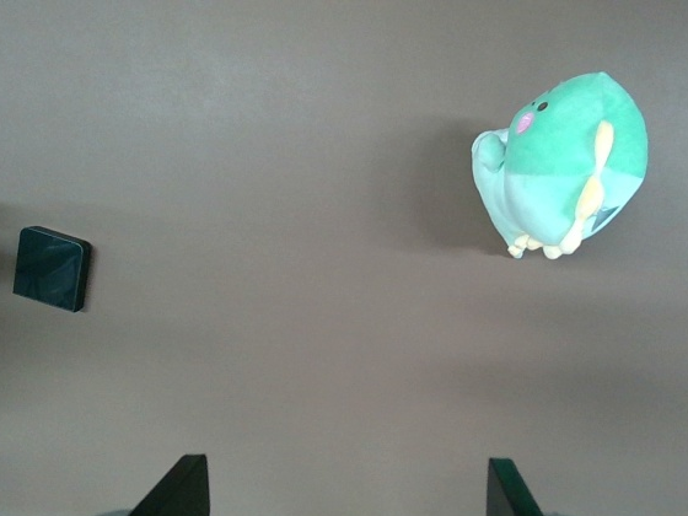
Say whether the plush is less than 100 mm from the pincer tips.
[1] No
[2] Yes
1
